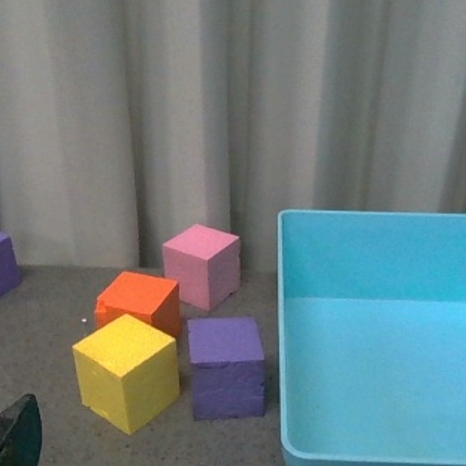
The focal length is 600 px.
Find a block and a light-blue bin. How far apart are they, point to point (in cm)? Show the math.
Block: at (126, 363), depth ≈ 45.5 cm
Light-blue bin: at (430, 323), depth ≈ 60.7 cm
Offset in the image plane ≈ 28.7 cm
Depth offset = 60.7 − 45.5 = 15.2 cm
Straight-line distance = √(offset in the image plane² + depth offset²) = √(28.7² + 15.2²) = 32.5 cm
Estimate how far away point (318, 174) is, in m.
0.660
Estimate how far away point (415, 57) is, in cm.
62.1
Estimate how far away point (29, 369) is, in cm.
55.0
